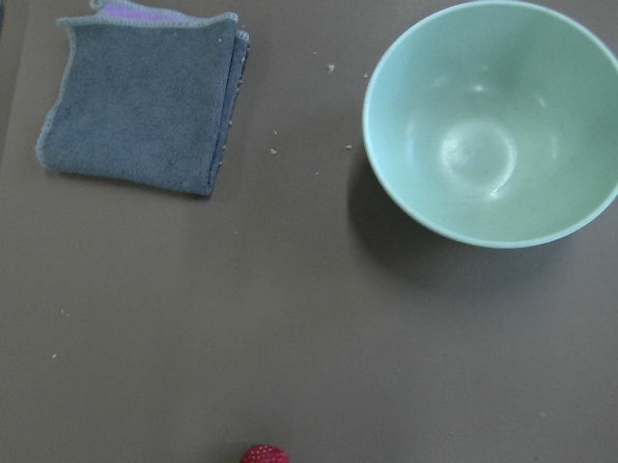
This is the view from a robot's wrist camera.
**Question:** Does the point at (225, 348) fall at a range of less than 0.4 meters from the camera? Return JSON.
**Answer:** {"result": true}

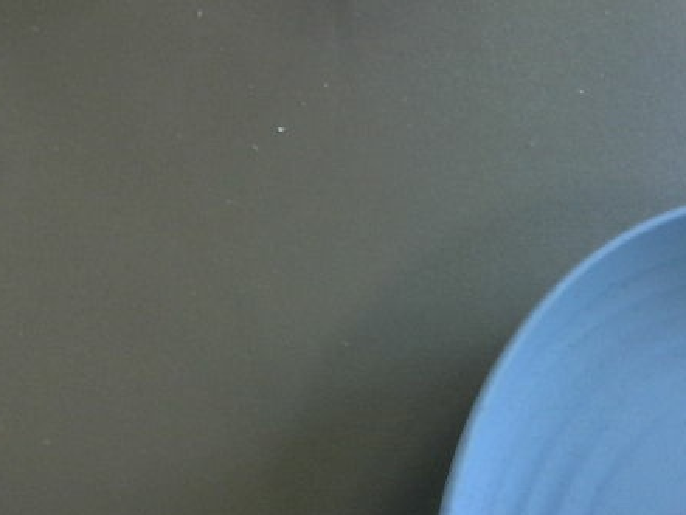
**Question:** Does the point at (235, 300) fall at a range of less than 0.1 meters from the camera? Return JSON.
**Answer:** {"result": false}

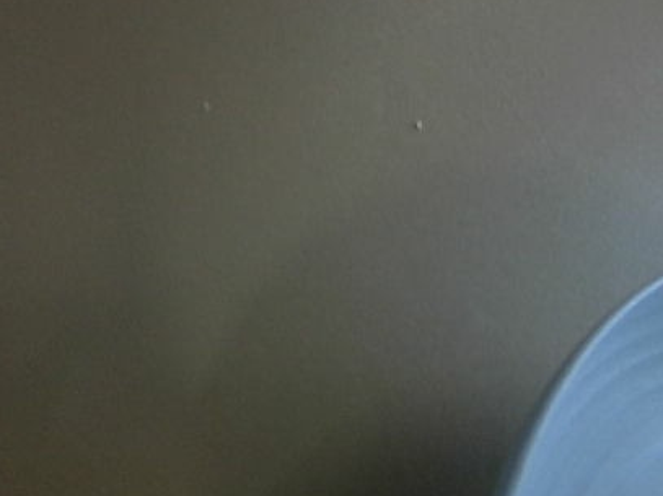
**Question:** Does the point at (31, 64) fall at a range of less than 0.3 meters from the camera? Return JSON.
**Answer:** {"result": true}

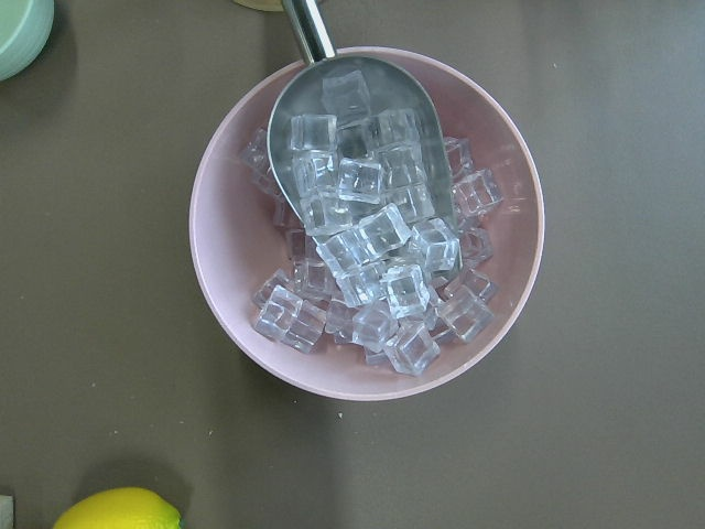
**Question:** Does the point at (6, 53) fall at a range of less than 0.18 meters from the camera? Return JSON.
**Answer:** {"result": false}

